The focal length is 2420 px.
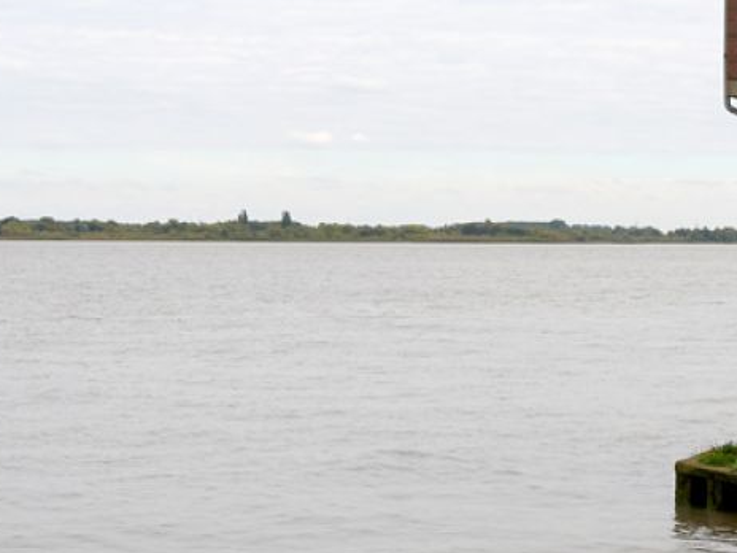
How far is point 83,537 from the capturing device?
89.5 feet

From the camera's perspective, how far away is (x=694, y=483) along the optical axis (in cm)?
2495

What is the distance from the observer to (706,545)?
78.1 feet

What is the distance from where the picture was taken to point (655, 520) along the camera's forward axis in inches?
1065
